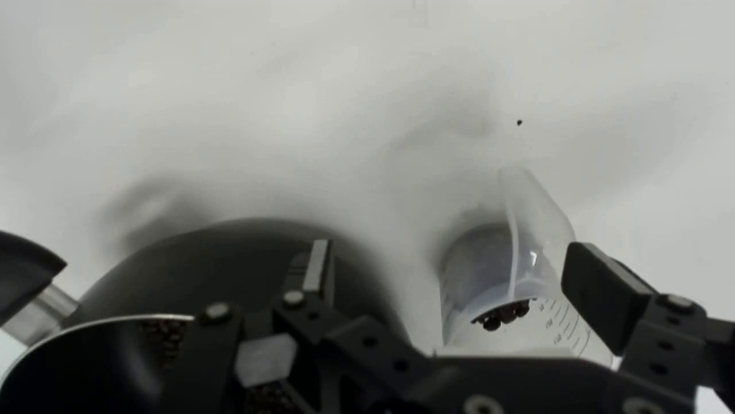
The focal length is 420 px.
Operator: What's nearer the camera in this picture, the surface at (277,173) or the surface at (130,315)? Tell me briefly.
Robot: Going with the surface at (130,315).
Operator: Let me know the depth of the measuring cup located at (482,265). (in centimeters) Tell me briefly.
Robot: Looks like 24.8 cm.
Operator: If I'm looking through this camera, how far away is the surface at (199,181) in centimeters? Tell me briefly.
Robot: 27.8 cm from the camera.
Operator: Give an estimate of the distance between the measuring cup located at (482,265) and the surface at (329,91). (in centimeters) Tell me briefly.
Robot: About 13.6 cm, straight-line.
